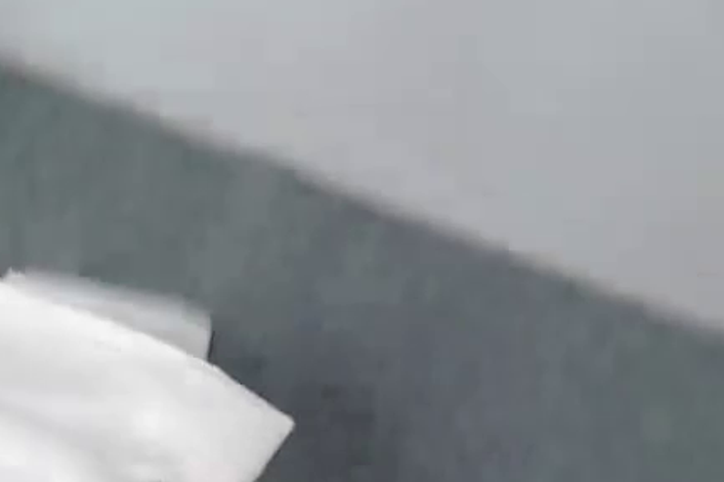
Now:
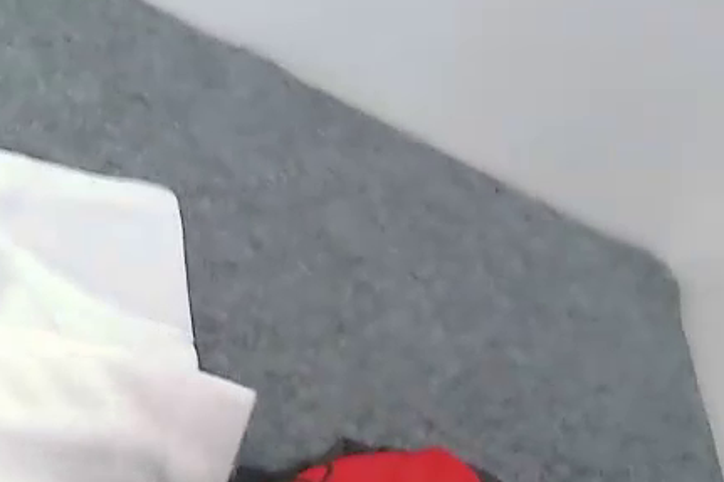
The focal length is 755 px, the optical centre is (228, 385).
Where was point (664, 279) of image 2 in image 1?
out of view
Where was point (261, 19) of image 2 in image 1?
[273, 129]
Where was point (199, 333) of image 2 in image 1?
out of view
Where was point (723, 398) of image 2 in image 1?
out of view
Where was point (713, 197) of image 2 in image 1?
out of view
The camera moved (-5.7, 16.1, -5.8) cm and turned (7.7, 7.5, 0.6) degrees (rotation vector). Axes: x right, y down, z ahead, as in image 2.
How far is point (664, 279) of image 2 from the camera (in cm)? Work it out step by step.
In image 1: out of view, so can't triangulate
Estimated depth ≈ 60.1 cm
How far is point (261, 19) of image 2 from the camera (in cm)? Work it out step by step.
In image 1: (273, 129)
Lens distortion: small
With the camera's turn undone = (273, 129) rotated by (-7.7, -7.5, -0.6) degrees = (172, 238)
Parallax in y = 238 - 19 = 219 px
Pixels from centre = 238 - 385 = -147 px
Depth = (focal length × move down - pixels from centre × move ahead) / parallax = (755 × 16.1 - (-147) × (-5.8)) / 219 = (12155.5 - 852.6) / 219 = 11302.9 / 219 = 51.6 cm
